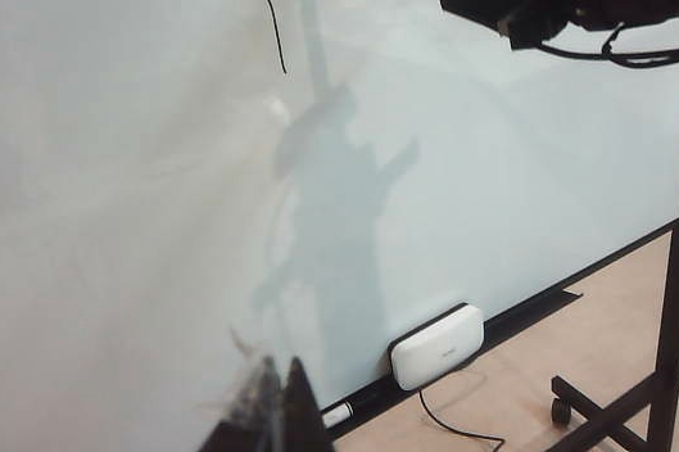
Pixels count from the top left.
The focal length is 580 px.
the whiteboard @ (x=137, y=194) lateral offset from jaws (cm; count right as positive) ... -16
tool tip to the whiteboard @ (x=137, y=194) along axis (cm) ... 34
